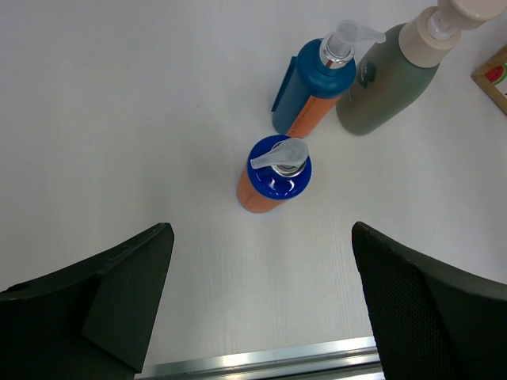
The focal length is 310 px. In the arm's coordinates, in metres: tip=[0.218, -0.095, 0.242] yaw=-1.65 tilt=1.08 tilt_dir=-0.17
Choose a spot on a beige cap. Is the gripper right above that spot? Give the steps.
Beige cap: at (467, 15)
Going straight down, the gripper lands at: (233, 244)
Offset right in the picture ~ 0.155 m
Offset up in the picture ~ 0.156 m
Picture right, in the arm's axes = (cos(yaw), sin(yaw)) = (cos(-1.65), sin(-1.65)) = (-0.079, -0.997)
Picture up, in the arm's axes = (-sin(yaw), cos(yaw)) = (0.997, -0.079)
Move = offset right * picture right + offset up * picture up = 0.155 * (-0.079, -0.997) + 0.156 * (0.997, -0.079) = (0.143, -0.167) m
Target = tip + move = (0.218, -0.095) + (0.143, -0.167) = (0.361, -0.262) m
Distance to move = sqrt(0.143**2 + (-0.167)**2) = 0.220 m
Lined up (within 0.02 m)? 0.220 >= 0.02, so no
